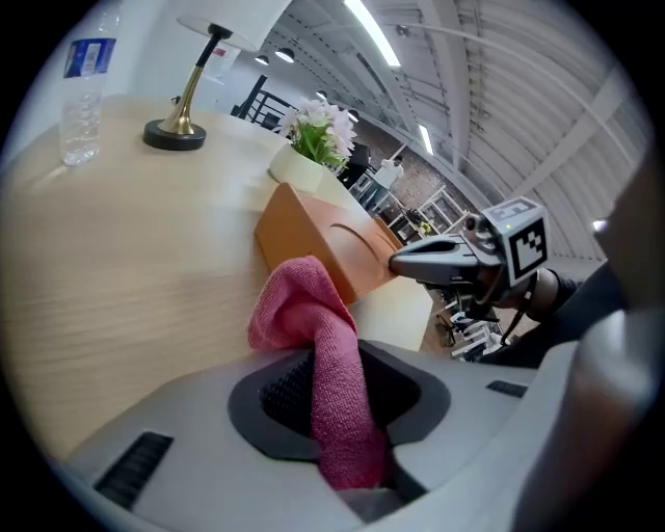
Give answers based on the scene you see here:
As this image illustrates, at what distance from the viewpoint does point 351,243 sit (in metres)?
0.162

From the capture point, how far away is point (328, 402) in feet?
0.232

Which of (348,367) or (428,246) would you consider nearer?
(348,367)

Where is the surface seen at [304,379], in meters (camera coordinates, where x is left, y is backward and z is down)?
(0.017, -0.080, 0.069)

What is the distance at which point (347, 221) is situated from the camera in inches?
7.67

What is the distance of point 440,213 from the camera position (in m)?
3.936

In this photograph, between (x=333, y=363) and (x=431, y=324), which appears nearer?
(x=333, y=363)

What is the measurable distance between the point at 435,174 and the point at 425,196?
78.6 cm

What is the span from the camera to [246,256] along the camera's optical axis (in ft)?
0.542

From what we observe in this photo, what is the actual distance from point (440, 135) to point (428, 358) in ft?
16.661

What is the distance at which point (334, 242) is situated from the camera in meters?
0.142

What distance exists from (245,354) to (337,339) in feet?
0.259

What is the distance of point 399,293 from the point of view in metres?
0.366

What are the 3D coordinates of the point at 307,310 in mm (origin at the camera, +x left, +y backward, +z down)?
(19, -104, 32)

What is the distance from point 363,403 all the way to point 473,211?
538.3 cm

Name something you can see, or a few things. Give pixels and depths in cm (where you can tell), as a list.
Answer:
- pink cloth [317,334]: 9.7 cm
- table [115,271]
- water bottle [82,105]

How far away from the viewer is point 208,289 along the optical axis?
11.8 centimetres

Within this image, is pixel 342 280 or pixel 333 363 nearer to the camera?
pixel 333 363
